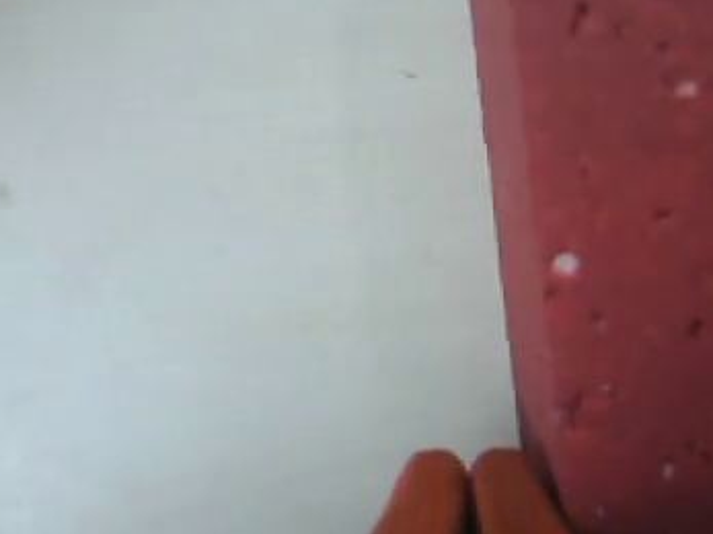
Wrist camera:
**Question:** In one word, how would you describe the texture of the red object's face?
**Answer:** Pitted

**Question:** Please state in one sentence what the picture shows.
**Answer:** The picture shows a close view of a red, pitted, brick-like object on a pale surface, with two orange gripper fingertips at the bottom edge.

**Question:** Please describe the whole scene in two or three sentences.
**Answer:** A pale grey-white surface with a few faint marks fills the left and centre of the view. A red object with a pitted face and a few whitish specks runs along the right side and extends out of the frame. Two orange fingertips, apparently those of the gripper, are visible at the bottom, close to the red object.

**Question:** How far away does point (56, 413) sit from the point where this was shot? Give it in metres. Reply in plain English.
**Answer:** Point (56, 413) appears at a camera distance of 0.150 m.

